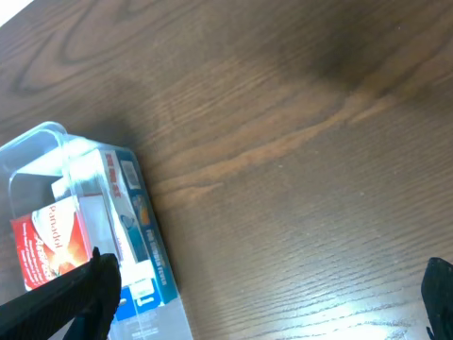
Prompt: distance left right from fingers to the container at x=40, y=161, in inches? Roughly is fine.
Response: left: 9 inches

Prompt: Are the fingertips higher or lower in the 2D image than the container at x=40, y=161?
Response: lower

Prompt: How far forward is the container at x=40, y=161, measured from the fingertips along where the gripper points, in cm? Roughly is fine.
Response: 21 centimetres

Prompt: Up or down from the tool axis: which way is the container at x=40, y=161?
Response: down

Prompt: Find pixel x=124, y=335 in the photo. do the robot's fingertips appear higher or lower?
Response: higher

